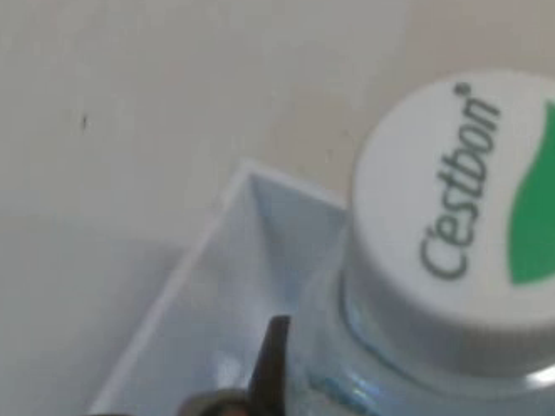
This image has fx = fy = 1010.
checking depth order, the surface at x=295, y=257 or the surface at x=46, y=0 nearer the camera?
surface at x=295, y=257
Could you estimate how far the surface at x=104, y=71 is from the camera (millimetres)?
372
Check whether the distance from the camera to the surface at x=213, y=306 is below 100 mm. Write 1 for yes and 0 for no.
0
